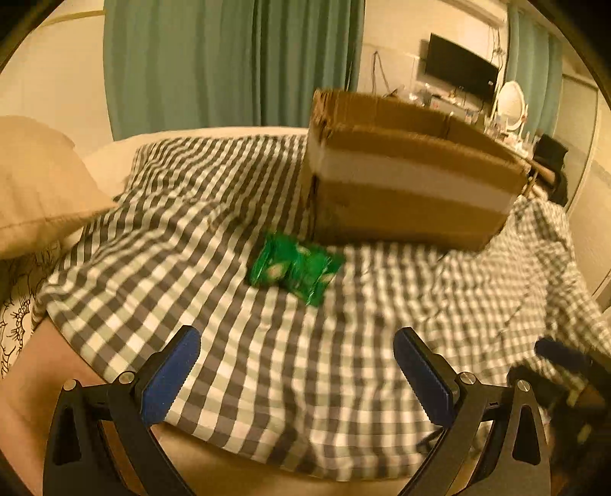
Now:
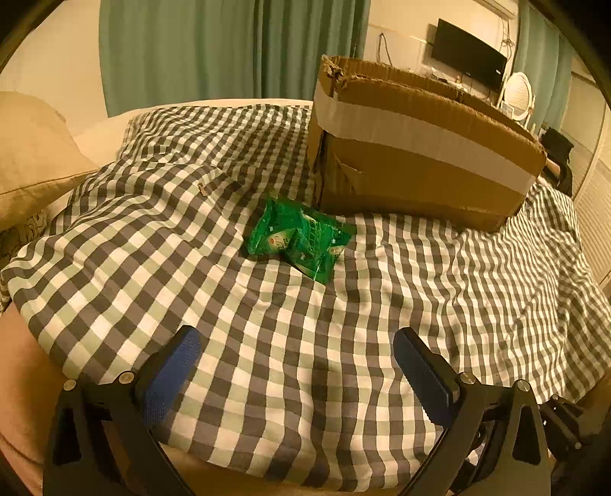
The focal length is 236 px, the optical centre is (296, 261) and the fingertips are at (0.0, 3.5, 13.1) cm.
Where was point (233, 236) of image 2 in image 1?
[238, 267]
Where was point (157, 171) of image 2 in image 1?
[170, 208]
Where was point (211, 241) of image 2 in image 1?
[219, 272]
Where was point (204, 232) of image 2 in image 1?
[213, 264]
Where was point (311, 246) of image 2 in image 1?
[305, 275]
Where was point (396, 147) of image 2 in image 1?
[378, 185]
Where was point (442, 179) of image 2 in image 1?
[423, 209]
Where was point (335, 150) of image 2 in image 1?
[324, 191]
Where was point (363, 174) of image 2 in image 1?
[350, 210]
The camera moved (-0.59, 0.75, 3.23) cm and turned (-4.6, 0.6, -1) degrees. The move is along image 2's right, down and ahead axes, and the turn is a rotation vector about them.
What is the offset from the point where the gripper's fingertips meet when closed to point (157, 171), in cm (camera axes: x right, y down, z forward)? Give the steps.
Match in image 1: (170, 208)
Lens distortion: too large to triangulate
Depth ≈ 17.0 cm
Right of the camera ≈ -12.2 cm
Down from the camera ≈ -7.9 cm
Offset = (right, down, depth) - fingertips = (-12.2, -7.9, 17.0) - (0.0, 3.5, 13.1) = (-12.2, -11.4, 3.9) cm
Is that point where the fingertips would close? no
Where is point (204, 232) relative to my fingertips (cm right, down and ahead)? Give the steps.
Match in image 1: (213, 264)
Lens distortion: too large to triangulate
Depth ≈ 17.6 cm
Right of the camera ≈ -7.3 cm
Down from the camera ≈ -2.2 cm
Offset = (right, down, depth) - fingertips = (-7.3, -2.2, 17.6) - (0.0, 3.5, 13.1) = (-7.3, -5.7, 4.5) cm
Is that point where the fingertips would close? no
